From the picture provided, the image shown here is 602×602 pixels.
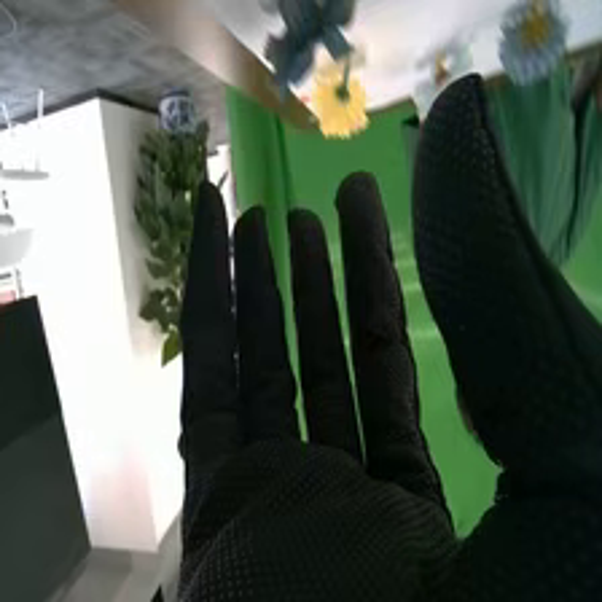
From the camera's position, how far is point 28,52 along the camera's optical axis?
1.74 metres

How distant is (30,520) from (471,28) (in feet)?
2.87

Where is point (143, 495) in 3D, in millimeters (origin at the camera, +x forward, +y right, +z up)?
(2796, -1485, -1027)

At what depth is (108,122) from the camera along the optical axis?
8.158ft

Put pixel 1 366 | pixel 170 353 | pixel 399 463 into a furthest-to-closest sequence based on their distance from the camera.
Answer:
pixel 170 353, pixel 1 366, pixel 399 463

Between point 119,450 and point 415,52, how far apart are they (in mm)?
3227

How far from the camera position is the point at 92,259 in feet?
8.51

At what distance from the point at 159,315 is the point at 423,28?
3048 millimetres

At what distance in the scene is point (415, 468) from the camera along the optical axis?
0.09 m

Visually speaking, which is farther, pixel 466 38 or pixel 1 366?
pixel 1 366

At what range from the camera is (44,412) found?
0.65 m

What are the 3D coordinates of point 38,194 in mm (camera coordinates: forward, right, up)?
(2570, -2263, 501)

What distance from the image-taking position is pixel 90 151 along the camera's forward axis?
2492mm

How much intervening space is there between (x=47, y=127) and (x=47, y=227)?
1.542 ft

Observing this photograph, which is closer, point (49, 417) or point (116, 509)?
point (49, 417)

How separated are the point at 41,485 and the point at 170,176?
7.678 ft

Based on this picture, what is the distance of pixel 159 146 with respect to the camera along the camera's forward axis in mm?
2725

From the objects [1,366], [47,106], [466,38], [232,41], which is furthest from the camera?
[47,106]

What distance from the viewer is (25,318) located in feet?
2.08

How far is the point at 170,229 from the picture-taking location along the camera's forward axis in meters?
2.78

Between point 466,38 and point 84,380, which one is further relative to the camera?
point 84,380

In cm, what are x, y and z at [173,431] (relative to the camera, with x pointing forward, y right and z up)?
(312.5, -134.9, -76.9)

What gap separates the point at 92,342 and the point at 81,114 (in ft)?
3.59
